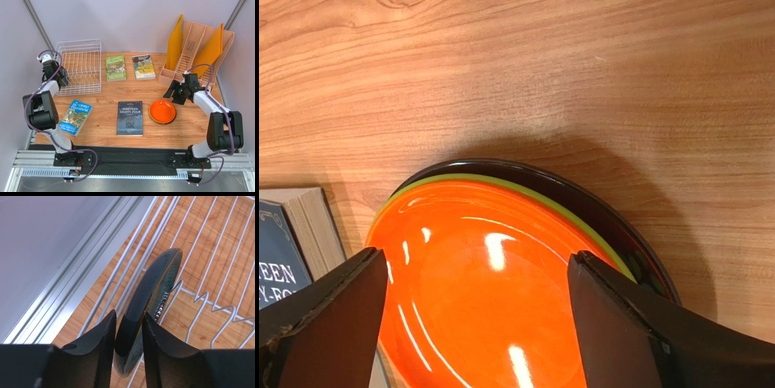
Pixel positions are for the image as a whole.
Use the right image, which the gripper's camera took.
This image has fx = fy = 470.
[INFO] the lime green plate at pixel x=560, y=209 approach depth from the fingertips: 2.5 centimetres
[INFO] the dark plate at pixel x=627, y=229 approach depth from the fingertips: 2.0 centimetres
[INFO] the dark plate at pixel x=627, y=229 offset from gripper (L/R): 5.6 centimetres to the right
[INFO] the lime green plate at pixel x=560, y=209 left-right relation to gripper: Right
